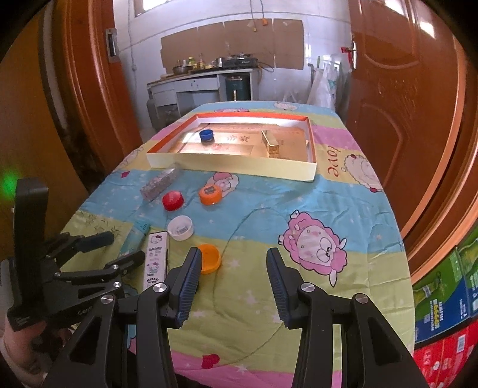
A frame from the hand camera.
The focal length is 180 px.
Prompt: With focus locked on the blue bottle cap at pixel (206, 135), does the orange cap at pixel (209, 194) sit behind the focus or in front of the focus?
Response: in front of the focus

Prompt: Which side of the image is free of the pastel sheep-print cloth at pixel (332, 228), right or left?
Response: left

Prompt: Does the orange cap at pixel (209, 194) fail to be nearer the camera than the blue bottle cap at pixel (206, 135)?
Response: no

